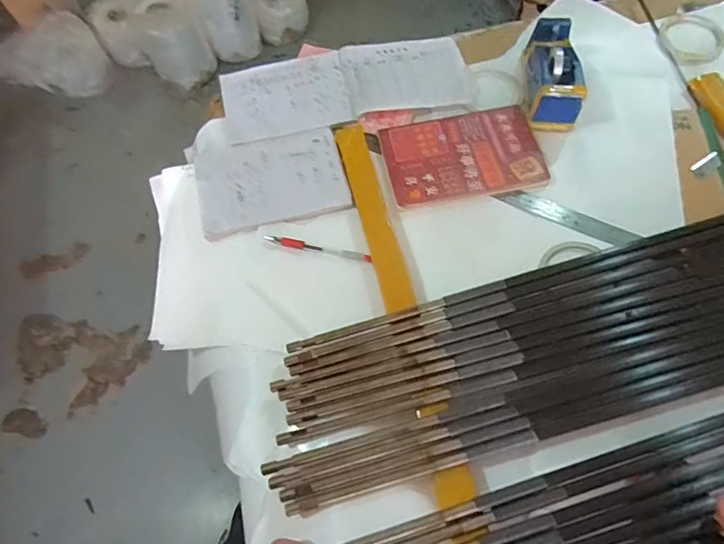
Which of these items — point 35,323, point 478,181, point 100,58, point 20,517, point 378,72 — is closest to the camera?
point 478,181

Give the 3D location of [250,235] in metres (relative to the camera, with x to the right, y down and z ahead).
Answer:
(-0.141, -0.046, 0.617)

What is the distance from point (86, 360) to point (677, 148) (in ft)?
5.357

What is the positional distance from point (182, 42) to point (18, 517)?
5.964 ft

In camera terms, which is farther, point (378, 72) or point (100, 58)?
point (100, 58)

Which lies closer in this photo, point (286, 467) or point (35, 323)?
point (286, 467)

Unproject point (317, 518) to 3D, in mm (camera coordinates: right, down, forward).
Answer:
(-44, 240, 476)

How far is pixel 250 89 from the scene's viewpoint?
2.346 feet

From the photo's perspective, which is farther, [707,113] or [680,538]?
[707,113]

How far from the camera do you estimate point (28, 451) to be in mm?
1443

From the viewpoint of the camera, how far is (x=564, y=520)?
43.7 centimetres

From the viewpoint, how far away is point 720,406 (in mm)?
488

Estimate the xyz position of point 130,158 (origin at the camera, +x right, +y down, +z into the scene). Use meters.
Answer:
(-0.794, -0.389, 1.676)

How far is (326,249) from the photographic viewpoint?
60.3 cm

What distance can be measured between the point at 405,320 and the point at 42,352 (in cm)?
145.3

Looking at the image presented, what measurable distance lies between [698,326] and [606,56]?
16.78 inches

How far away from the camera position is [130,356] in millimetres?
1541

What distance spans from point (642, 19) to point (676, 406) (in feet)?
1.946

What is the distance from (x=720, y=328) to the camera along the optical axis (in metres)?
0.515

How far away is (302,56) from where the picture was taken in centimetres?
74.4

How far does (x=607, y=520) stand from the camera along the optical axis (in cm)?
43.8

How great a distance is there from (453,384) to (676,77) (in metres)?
0.564

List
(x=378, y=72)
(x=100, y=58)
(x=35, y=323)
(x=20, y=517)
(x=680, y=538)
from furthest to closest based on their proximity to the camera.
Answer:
(x=100, y=58)
(x=35, y=323)
(x=20, y=517)
(x=378, y=72)
(x=680, y=538)
